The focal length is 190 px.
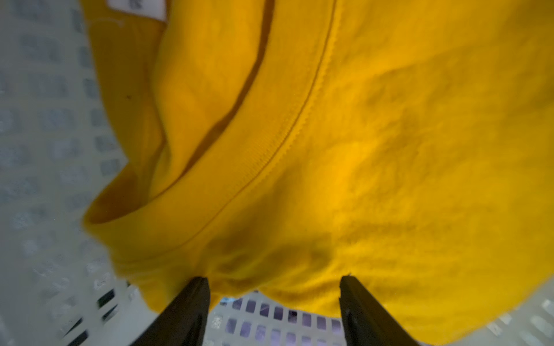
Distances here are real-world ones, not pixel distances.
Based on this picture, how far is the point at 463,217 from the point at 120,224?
5.67 inches

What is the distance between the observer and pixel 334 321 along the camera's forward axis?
0.476 ft

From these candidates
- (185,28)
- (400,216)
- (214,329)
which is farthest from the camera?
(214,329)

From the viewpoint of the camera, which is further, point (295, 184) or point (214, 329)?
point (214, 329)

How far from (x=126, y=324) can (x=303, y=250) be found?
0.379ft

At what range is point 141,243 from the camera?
3.17 inches

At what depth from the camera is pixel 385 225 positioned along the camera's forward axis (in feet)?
0.291

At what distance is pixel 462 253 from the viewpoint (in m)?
0.088

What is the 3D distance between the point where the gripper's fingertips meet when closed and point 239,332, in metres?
0.067

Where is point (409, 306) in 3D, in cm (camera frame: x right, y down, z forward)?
(7.1, 6.5, 10.1)

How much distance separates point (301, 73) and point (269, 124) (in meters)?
0.020

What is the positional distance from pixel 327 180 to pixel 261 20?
5.9 centimetres

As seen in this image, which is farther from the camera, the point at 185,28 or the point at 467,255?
the point at 467,255

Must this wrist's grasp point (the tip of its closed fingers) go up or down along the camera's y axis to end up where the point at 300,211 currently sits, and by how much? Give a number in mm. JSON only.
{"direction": "up", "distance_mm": 35}

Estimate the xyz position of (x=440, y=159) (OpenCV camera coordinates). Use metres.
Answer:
(0.066, -0.005, 0.077)

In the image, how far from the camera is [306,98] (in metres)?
0.071

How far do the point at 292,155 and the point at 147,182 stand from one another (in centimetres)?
6.2

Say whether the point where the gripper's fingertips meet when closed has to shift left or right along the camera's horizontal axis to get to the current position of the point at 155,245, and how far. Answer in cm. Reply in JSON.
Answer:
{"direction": "left", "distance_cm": 5.0}

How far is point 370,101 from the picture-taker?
73mm

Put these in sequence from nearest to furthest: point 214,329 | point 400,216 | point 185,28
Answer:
1. point 185,28
2. point 400,216
3. point 214,329

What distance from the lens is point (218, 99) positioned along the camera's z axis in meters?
0.072

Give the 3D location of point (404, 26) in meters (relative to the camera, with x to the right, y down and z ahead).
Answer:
(0.044, -0.047, 0.065)

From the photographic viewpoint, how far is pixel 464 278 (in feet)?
0.301

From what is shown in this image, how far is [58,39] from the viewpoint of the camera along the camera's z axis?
0.226 feet

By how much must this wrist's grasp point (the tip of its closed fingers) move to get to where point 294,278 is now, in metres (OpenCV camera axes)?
(0.010, 0.000, 0.004)
